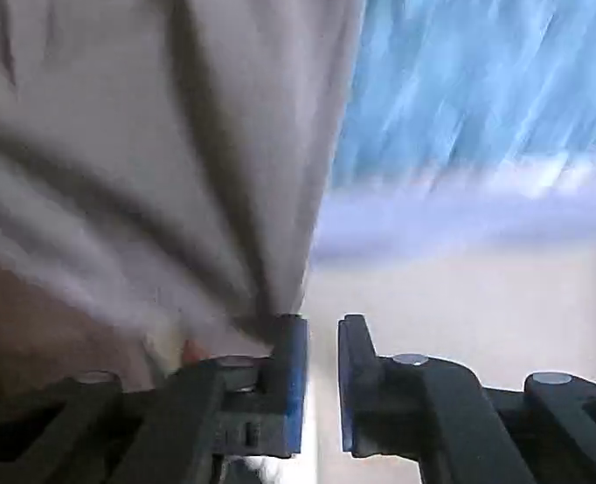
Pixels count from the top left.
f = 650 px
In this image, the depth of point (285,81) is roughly 15.9 cm.
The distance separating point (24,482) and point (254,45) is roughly 12.4 cm.
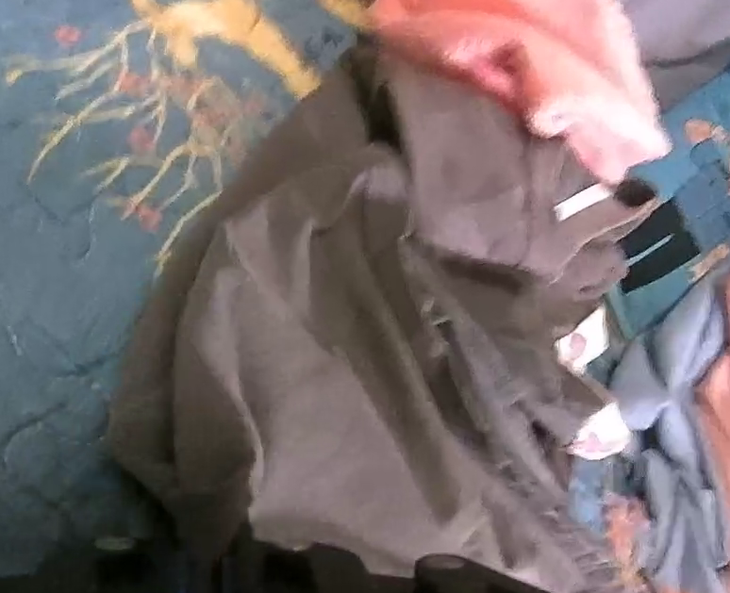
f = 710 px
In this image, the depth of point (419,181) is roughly 28.5 cm.
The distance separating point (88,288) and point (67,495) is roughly 6.0 cm.
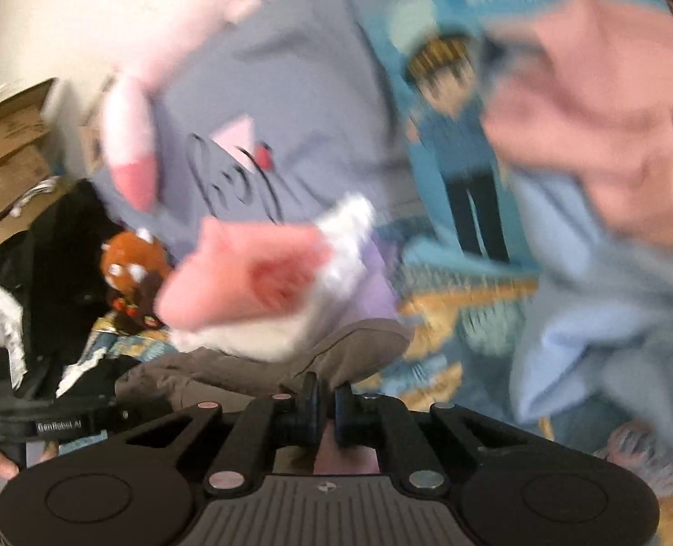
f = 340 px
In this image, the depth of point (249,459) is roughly 5.7 cm.
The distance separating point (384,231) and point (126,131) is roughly 54.9 cm.
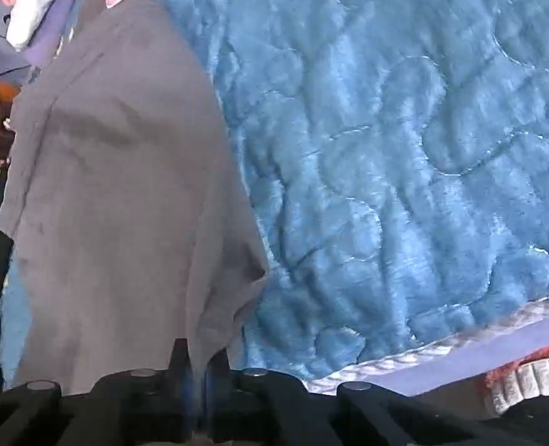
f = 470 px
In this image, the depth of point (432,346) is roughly 13.3 cm.
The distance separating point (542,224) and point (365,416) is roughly 6.9 cm.
